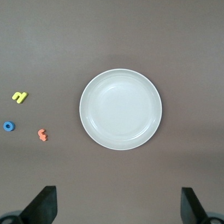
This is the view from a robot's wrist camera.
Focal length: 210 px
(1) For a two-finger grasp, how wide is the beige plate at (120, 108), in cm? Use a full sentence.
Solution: The span of the beige plate at (120, 108) from edge to edge is 20.0 centimeters.
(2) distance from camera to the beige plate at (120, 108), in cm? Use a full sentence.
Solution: Seen from the camera, the beige plate at (120, 108) lies at a depth of 52.9 centimeters.
